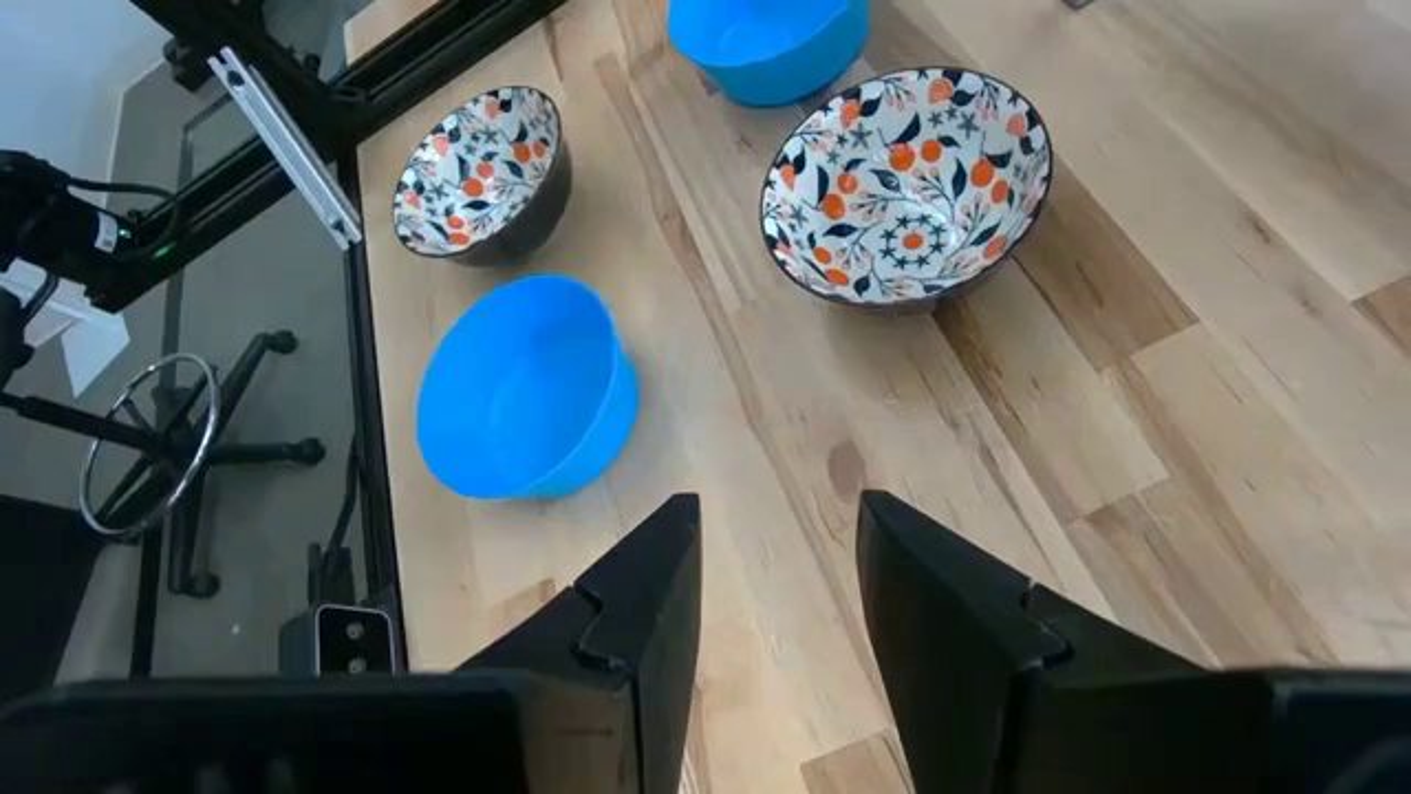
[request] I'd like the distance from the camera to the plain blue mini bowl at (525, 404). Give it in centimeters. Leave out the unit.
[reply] 40.5
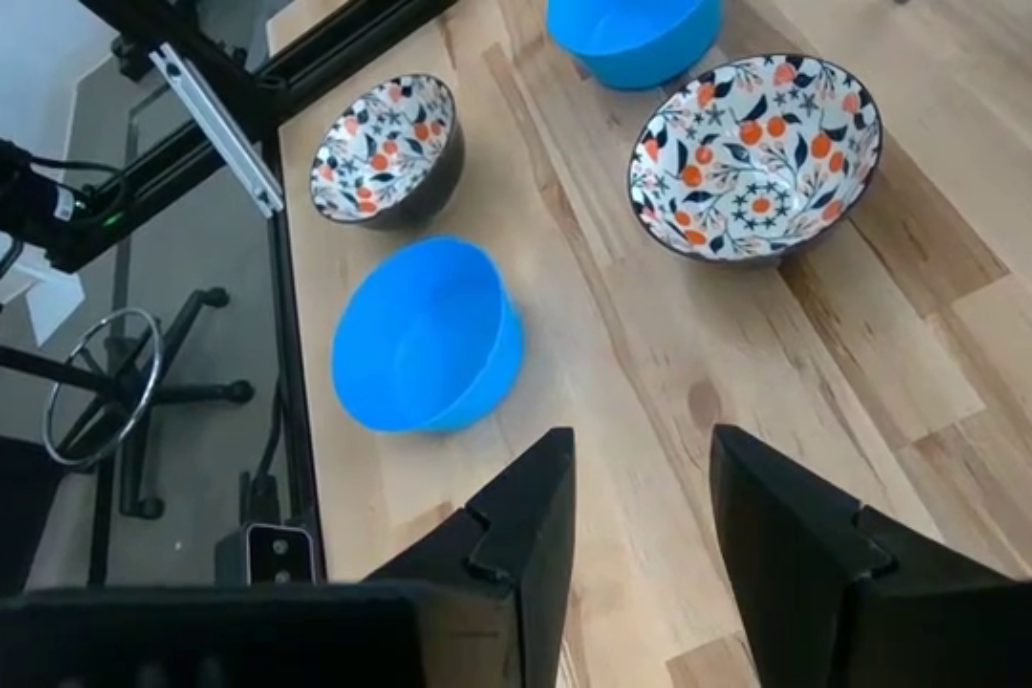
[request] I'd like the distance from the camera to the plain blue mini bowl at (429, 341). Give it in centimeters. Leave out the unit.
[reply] 40.7
